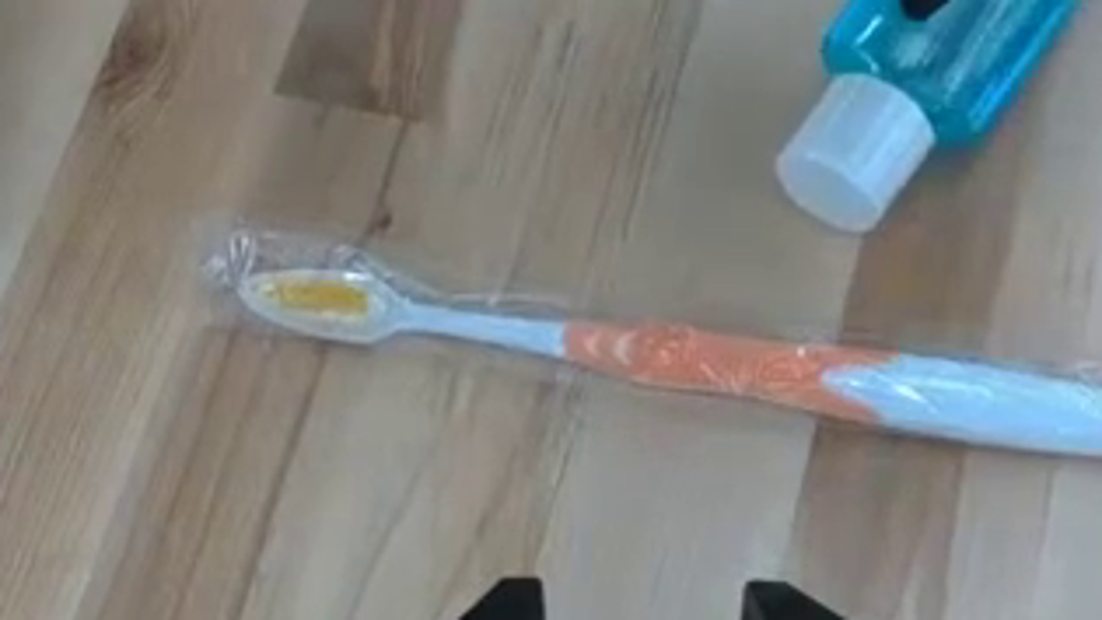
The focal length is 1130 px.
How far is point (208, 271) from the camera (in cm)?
24.2
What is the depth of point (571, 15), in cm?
24.5
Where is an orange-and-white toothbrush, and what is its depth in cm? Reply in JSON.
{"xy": [974, 404], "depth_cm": 20.2}
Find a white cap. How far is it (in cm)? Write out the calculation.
Pixel: (858, 148)
Edges: (811, 214), (898, 91)
Apparent size = sqrt((898 - 811)^2 + (214 - 91)^2) = 151 px
Real size ≈ 2.7 cm
Distance = focal length * real size / apparent size = 1130 * 2.7 / 151 = 20.2 cm
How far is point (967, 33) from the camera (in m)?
0.22
